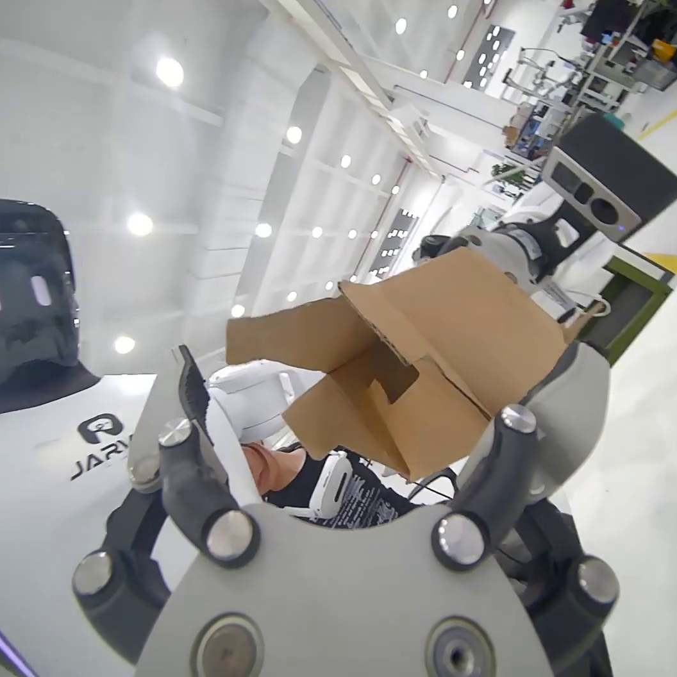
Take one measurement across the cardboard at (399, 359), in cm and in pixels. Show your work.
Real size ≈ 9.4 cm
Endpoints: (374, 284), (436, 470)
Size in pixels = √((436 − 374)² + (470 − 284)²) = 196 px
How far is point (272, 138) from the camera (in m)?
4.383
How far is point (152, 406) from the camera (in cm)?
9.3
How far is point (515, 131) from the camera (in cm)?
448.9
